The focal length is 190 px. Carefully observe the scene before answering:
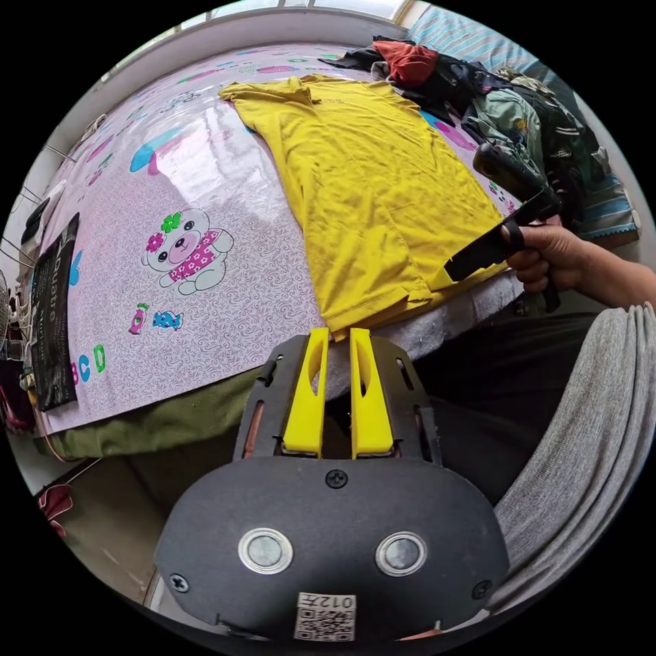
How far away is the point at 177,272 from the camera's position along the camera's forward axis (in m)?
0.168

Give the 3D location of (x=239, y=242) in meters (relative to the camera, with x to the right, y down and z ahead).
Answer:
(-0.100, -0.098, 0.181)

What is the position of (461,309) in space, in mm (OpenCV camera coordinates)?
(174, -31, 222)

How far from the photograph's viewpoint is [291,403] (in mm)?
75

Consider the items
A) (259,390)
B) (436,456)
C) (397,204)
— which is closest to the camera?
(436,456)

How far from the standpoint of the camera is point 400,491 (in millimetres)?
42

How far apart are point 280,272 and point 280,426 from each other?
0.156 metres

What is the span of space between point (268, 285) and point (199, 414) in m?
0.157

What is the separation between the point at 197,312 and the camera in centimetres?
17.2

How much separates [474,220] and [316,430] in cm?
36.8

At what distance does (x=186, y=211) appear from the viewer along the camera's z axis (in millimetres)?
171

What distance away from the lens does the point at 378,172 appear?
0.210m

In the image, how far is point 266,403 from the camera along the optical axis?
0.244ft

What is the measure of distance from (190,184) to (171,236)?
8.6 centimetres

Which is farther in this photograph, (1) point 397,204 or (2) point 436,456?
(1) point 397,204

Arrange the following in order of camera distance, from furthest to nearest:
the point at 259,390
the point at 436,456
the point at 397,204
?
1. the point at 397,204
2. the point at 259,390
3. the point at 436,456

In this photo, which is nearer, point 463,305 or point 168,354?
point 168,354

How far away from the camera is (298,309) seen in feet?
0.606

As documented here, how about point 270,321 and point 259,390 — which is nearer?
point 259,390

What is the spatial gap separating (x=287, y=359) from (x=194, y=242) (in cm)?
19.4

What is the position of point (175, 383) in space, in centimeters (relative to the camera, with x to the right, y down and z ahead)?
(-16.6, 5.4, 16.1)

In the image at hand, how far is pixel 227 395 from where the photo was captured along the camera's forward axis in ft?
0.574

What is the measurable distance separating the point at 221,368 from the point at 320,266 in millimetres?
144
